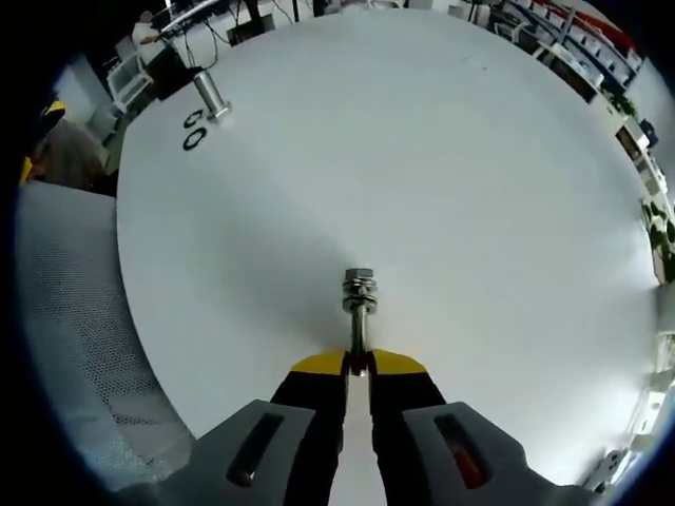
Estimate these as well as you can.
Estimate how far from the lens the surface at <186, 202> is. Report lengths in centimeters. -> The depth is 15.6 centimetres.
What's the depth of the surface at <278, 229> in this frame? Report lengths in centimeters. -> The depth is 14.6 centimetres.
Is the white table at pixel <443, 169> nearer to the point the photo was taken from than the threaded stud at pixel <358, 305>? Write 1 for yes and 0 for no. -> 0
